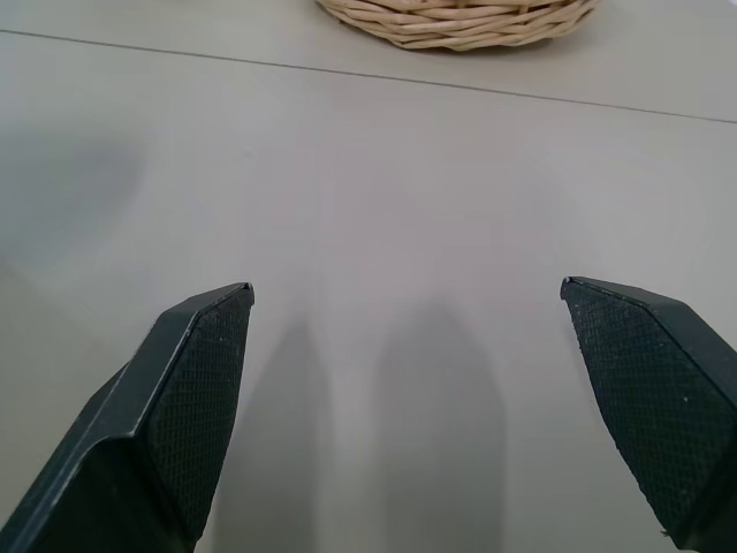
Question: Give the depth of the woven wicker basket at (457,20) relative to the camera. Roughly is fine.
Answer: Roughly 24cm.

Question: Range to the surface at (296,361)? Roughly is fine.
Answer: Roughly 12cm.

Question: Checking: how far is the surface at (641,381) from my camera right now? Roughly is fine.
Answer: Roughly 7cm.

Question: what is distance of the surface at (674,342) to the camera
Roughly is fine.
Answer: Roughly 7cm.

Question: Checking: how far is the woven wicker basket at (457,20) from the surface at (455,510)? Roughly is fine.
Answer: Roughly 23cm.

